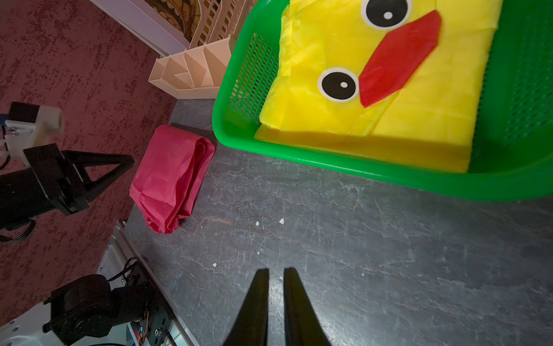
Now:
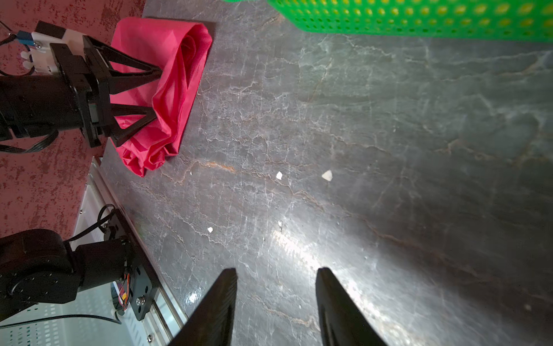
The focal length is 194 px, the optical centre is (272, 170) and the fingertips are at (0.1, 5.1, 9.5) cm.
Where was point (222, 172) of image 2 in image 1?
[223, 224]
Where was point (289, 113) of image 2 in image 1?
[262, 187]
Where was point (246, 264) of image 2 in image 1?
[239, 284]
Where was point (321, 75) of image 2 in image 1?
[276, 167]
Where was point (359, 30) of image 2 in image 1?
[290, 146]
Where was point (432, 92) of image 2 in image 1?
[322, 178]
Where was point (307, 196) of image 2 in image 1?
[272, 234]
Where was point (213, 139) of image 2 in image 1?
[217, 203]
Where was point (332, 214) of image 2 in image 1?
[285, 243]
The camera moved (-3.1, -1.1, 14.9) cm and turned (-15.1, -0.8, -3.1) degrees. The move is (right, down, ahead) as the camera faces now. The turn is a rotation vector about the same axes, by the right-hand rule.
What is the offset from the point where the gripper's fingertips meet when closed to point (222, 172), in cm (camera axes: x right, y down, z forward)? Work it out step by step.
In image 1: (223, 224)
Lens distortion: small
Corrected for the turn = (223, 224) rotated by (15.1, 0.8, 3.1) degrees = (226, 169)
Parallax in x = 226 - 222 = 4 px, too small to triangulate
Depth ≈ 24.2 cm
Right of the camera = (x - centre x) · depth / focal length = (222 - 272) · 24.2 / 194 = -6.2 cm
Down from the camera = (y - centre y) · depth / focal length = (172 - 170) · 24.2 / 194 = 0.2 cm
Offset = (right, down, depth) - fingertips = (-6.2, 0.2, 24.2) - (0.1, 5.1, 9.5) = (-6.3, -4.9, 14.7) cm
Would closing now pinch that exact spot? no
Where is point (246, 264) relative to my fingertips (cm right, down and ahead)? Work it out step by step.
In image 1: (239, 284)
Lens distortion: small, but non-square pixels can throw off triangulation
Depth ≈ 20.8 cm
Right of the camera ≈ -2.8 cm
Down from the camera ≈ 9.4 cm
Offset = (right, down, depth) - fingertips = (-2.8, 9.4, 20.8) - (0.1, 5.1, 9.5) = (-2.9, 4.3, 11.3) cm
Would closing now pinch that exact spot? no
